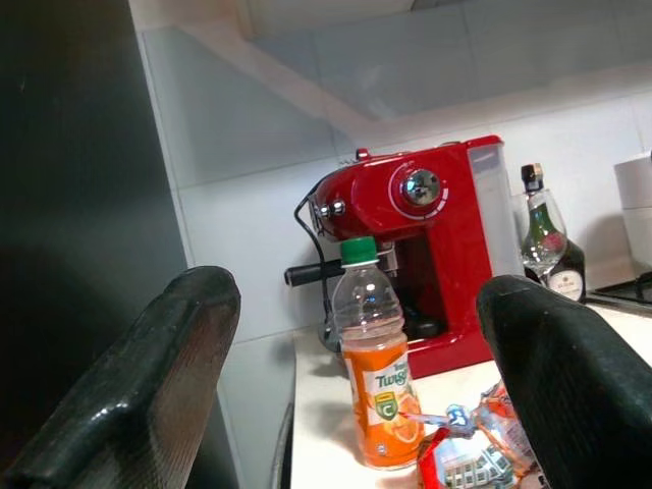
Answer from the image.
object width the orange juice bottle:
0.050 meters
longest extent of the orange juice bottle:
0.177 meters
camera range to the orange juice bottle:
0.326 meters
